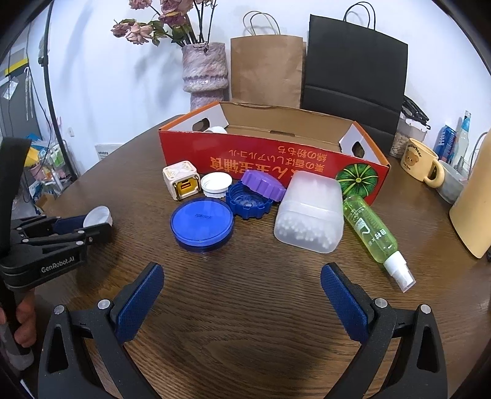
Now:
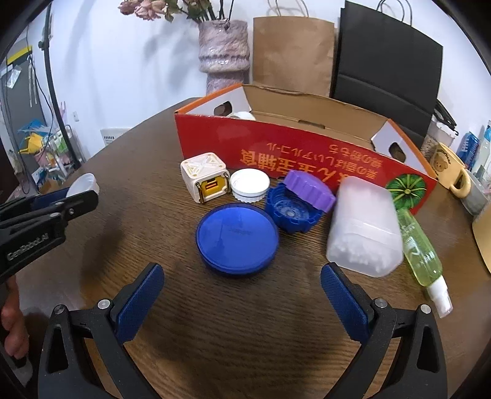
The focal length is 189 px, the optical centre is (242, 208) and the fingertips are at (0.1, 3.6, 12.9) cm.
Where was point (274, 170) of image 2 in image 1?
[237, 172]
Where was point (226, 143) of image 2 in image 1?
[199, 152]
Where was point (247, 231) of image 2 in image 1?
[208, 216]
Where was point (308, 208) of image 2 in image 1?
[263, 199]
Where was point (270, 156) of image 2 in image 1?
[233, 161]
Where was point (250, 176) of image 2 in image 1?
[217, 177]
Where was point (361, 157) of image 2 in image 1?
[306, 154]
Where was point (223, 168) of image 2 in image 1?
[194, 172]
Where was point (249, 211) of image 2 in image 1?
[212, 202]
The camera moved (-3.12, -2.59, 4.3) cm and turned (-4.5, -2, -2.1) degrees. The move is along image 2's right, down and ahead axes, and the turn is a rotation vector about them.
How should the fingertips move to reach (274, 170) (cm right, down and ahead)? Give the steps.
In image 1: (237, 172)
Lens distortion: small
Corrected for the turn = (237, 172) rotated by (4.5, 2, 2.1) degrees = (245, 156)
Shift in x = 245 - 274 = -29 px
Pixels from centre = 245 - 242 = 3 px
Depth = (focal length × move right - pixels from centre × move ahead) / shift = (189 × (-3.12) - 3 × 4.3) / (-29) = (-589.68 - 12.9) / (-29) = -602.58 / (-29) = 20.8 cm
Right of the camera = (x - centre x) × depth / focal length = (274 - 242) × 20.8 / 189 = 3.5 cm
Down from the camera = (y - centre y) × depth / focal length = (170 - 208) × 20.8 / 189 = -4.2 cm
Offset = (right, down, depth) - fingertips = (3.5, -4.2, 20.8) - (0.1, 3.6, 12.9) = (3.4, -7.8, 7.9) cm
Would closing now pinch that exact spot? no
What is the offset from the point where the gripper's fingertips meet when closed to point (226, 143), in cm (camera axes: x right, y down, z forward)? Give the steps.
In image 1: (199, 152)
Lens distortion: too large to triangulate
Depth ≈ 20.1 cm
Right of the camera ≈ -1.7 cm
Down from the camera ≈ -7.2 cm
Offset = (right, down, depth) - fingertips = (-1.7, -7.2, 20.1) - (0.1, 3.6, 12.9) = (-1.8, -10.8, 7.2) cm
Would closing now pinch that exact spot? no
